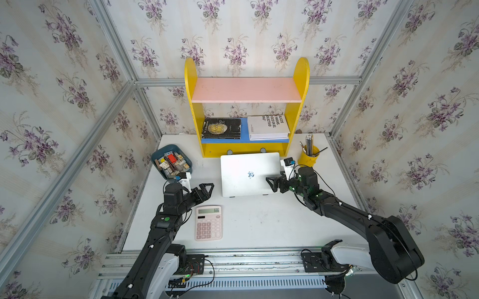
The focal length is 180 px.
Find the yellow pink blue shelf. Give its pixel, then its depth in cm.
(202, 90), 85.5 cm
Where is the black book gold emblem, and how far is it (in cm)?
(213, 128), 104.2 cm
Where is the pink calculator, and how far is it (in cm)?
(208, 219), 84.4 cm
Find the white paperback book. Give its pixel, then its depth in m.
(259, 127), 1.011 m
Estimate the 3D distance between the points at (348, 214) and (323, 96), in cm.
77.2
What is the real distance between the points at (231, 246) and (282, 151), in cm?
60.9
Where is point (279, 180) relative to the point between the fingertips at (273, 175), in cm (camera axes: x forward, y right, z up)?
-9.4, 0.8, -0.9
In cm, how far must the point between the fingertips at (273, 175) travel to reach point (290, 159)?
14.2
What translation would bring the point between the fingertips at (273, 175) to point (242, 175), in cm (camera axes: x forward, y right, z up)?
5.7, -14.6, -0.5
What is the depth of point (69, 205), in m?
0.616
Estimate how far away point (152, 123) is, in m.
1.150
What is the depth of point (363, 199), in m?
0.993
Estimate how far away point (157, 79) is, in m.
0.977
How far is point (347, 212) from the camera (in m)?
0.531
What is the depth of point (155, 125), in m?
1.178
